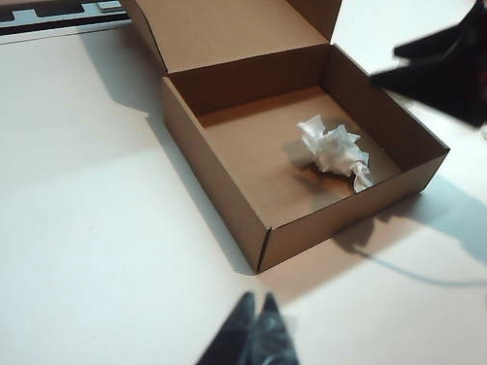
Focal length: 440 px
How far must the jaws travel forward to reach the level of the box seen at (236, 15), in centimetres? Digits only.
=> 44.0
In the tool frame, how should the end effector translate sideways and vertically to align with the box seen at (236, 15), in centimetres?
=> left: 6.9; down: 4.6
